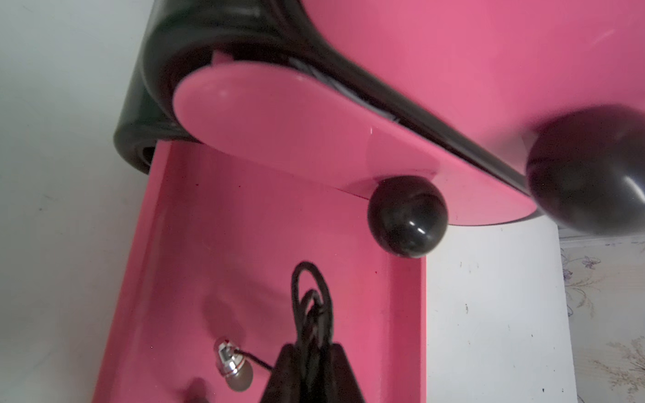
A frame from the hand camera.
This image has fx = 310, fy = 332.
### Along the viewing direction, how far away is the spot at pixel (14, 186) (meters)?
0.120 m

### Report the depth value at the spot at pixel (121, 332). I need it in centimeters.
10.0 cm

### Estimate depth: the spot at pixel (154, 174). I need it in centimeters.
11.2 cm

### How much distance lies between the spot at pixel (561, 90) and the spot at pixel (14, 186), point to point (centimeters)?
18.4 cm

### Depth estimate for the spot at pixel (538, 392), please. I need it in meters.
0.386 m

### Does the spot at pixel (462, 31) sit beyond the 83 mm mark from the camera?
nope

